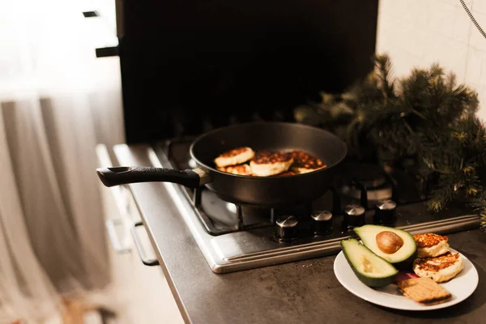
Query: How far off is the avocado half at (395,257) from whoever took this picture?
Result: The image puts the avocado half at (395,257) at a depth of 131 cm.
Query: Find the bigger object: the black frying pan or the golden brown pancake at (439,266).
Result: Of the black frying pan and the golden brown pancake at (439,266), the object with the longer maximum extent is the black frying pan.
